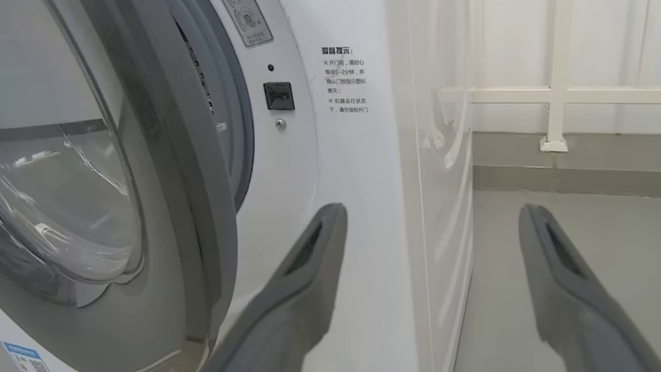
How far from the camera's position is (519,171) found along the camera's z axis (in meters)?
1.10

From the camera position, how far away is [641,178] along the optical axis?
3.177 feet

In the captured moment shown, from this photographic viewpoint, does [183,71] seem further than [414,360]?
No

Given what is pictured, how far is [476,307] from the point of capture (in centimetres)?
76.0

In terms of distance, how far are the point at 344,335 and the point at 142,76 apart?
0.29m

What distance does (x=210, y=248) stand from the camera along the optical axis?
26.2 centimetres

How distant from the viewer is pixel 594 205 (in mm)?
997

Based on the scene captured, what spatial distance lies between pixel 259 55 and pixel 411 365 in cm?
30.6

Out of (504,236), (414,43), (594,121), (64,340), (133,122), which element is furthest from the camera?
(594,121)

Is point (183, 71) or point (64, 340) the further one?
point (64, 340)

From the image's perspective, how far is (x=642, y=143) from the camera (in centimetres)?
110.9

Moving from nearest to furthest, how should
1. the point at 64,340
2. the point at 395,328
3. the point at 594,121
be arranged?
the point at 395,328, the point at 64,340, the point at 594,121

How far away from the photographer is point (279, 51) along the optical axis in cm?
33.8

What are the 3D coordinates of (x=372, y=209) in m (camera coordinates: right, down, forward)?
(0.032, 0.019, 0.345)

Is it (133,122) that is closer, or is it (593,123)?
(133,122)

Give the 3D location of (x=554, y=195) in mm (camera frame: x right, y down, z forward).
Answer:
(586, 27, 1066)

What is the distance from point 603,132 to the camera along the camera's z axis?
1208 mm

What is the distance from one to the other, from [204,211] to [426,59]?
228 millimetres

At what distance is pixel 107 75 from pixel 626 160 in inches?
46.87

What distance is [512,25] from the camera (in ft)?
3.82

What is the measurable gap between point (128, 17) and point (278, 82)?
0.15 metres

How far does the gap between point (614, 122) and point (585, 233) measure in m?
0.51

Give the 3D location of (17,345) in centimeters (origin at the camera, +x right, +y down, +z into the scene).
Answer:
(-42.3, 21.9, 67.0)
